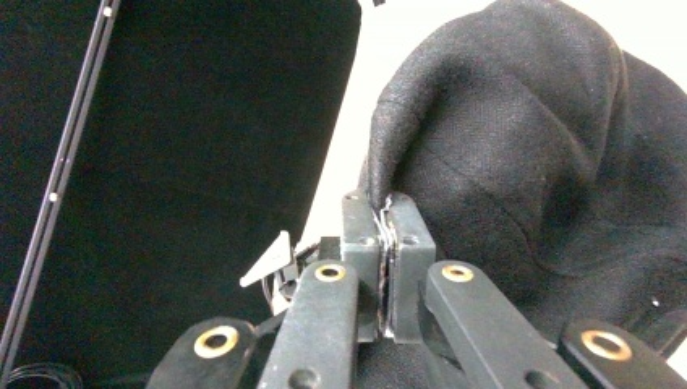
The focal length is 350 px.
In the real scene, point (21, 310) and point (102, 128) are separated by 21.4 in, point to point.
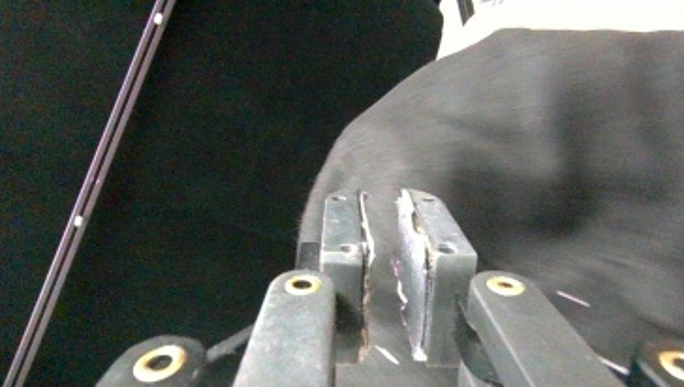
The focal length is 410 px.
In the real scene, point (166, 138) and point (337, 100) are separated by 19.5 in, point to point.
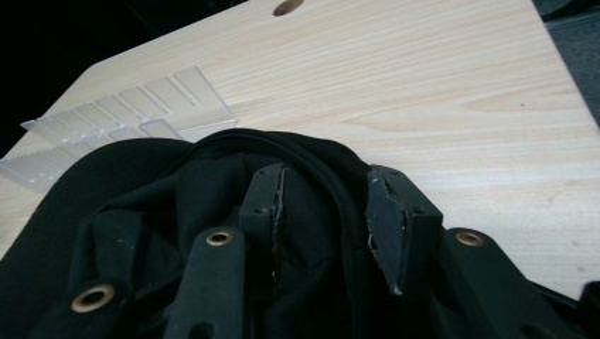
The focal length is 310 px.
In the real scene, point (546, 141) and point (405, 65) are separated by 4.8 in, point to point.
